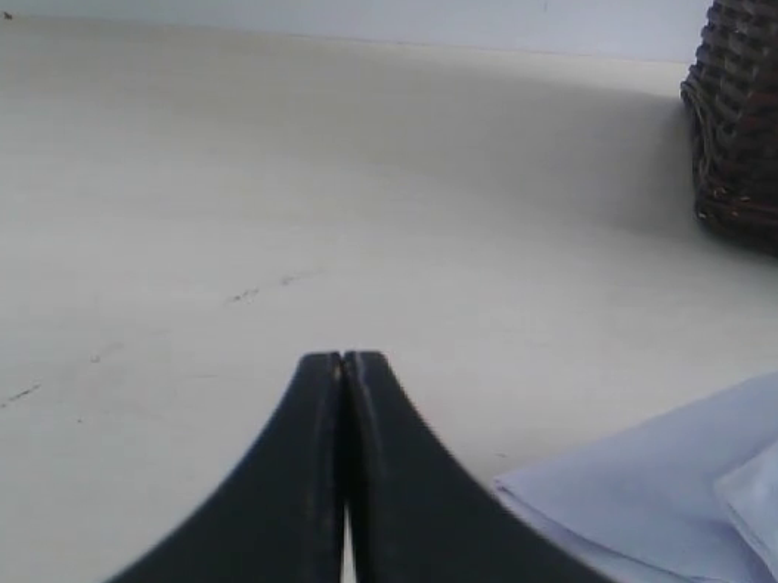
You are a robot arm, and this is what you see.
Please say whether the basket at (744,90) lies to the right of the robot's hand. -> Yep
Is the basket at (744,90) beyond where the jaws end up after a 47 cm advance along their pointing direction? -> Nope
